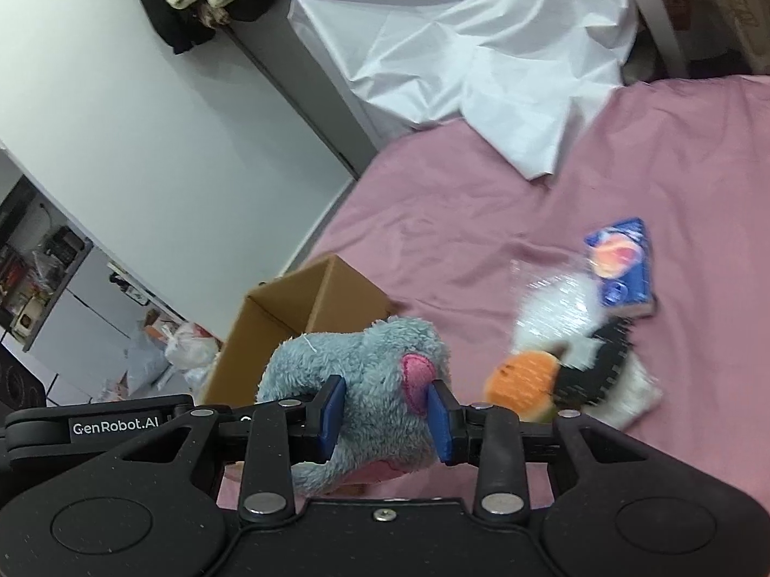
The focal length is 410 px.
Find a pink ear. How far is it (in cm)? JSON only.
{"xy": [416, 380], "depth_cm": 13.6}
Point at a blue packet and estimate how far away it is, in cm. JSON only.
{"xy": [622, 267], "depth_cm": 25.4}
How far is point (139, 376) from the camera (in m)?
1.925
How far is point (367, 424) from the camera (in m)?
0.134
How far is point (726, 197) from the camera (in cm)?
23.3
